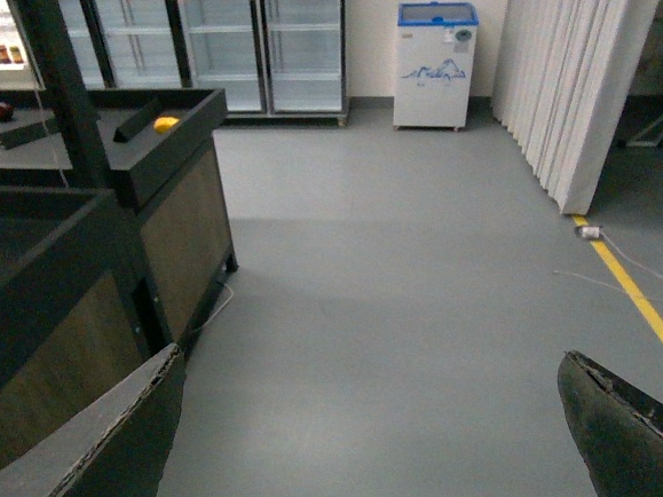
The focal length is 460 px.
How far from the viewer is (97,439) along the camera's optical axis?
6.9cm

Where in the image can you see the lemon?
(167, 126)

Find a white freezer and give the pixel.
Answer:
[437, 63]

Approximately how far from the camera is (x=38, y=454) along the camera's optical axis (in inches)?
2.63

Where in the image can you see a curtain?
[574, 85]

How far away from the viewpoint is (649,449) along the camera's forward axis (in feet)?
0.241

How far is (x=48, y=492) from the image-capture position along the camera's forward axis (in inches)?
2.35

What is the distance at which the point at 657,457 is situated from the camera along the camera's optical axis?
2.83 inches

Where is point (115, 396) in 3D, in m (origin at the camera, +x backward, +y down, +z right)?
(-0.079, 0.026, -0.038)

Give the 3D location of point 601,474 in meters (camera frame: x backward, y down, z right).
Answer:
(-0.085, 0.043, 0.052)

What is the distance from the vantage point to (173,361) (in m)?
0.092

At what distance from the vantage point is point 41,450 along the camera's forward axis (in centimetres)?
6.7

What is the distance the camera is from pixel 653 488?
73 millimetres
